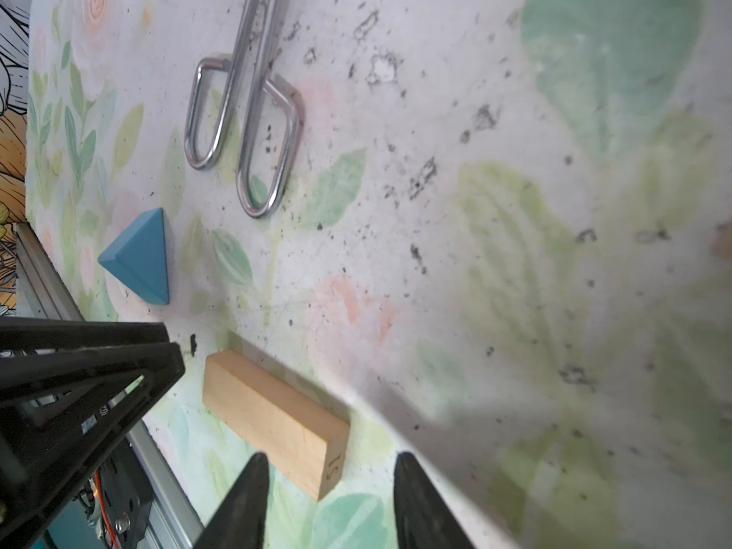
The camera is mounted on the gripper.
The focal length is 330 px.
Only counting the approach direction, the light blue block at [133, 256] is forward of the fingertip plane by 112 millimetres.
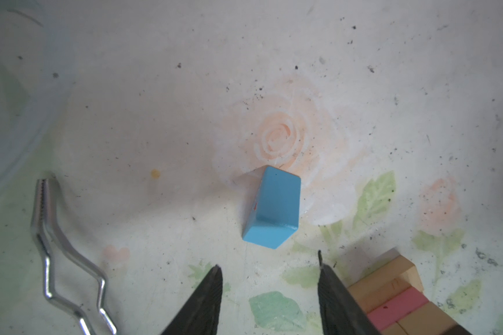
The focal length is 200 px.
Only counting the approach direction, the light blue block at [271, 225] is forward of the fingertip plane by 33 millimetres.
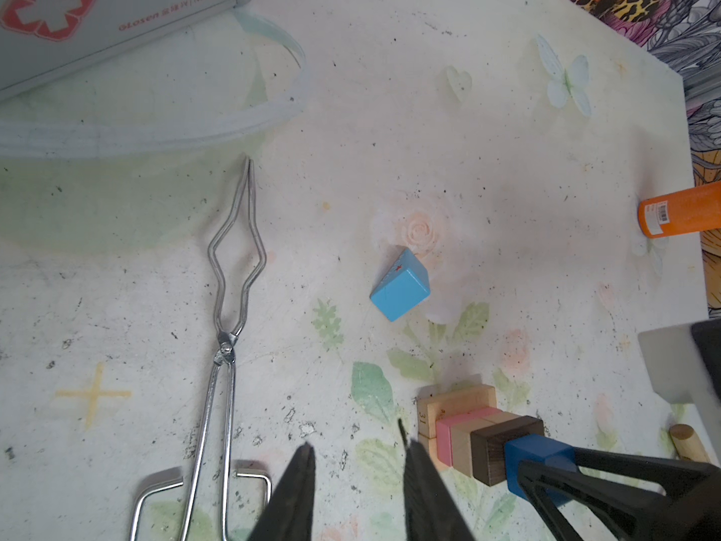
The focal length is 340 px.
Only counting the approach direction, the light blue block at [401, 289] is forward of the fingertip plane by 165 millimetres.
